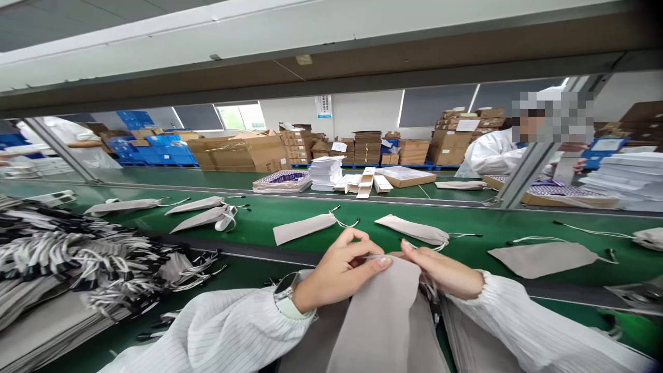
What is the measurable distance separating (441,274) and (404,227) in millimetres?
264

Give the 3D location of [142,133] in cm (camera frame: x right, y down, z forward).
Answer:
(-577.3, -214.5, 477.9)

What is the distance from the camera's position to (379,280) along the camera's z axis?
0.593ft

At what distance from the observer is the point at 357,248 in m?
0.190

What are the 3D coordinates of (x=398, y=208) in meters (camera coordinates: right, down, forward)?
(0.222, 0.096, 0.577)

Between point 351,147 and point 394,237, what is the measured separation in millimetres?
3087

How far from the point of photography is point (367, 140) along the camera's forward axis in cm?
312.7

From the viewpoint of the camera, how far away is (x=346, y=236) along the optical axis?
22.0cm

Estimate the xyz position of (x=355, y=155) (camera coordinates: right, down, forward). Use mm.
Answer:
(400, -875, 3269)

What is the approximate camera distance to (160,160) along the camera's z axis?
5952 millimetres

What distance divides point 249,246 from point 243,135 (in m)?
1.205

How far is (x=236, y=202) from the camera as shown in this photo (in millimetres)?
667

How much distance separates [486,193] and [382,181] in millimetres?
440

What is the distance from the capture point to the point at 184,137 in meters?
4.784

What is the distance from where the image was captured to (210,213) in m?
0.479

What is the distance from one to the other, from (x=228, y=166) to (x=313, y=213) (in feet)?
3.423

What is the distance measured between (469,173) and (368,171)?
28.11 inches

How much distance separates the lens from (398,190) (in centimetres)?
72.0
